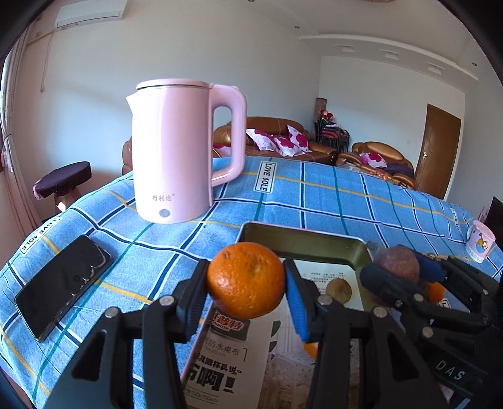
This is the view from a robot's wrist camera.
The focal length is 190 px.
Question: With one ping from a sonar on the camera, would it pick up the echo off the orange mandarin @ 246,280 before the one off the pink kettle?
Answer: Yes

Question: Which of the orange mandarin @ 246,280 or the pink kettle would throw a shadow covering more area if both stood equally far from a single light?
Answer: The pink kettle

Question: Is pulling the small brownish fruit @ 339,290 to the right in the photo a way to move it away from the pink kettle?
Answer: Yes

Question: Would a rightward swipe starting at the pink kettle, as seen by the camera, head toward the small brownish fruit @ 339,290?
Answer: Yes

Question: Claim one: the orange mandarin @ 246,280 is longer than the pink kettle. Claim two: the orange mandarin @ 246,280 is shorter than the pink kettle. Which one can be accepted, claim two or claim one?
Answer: Claim two

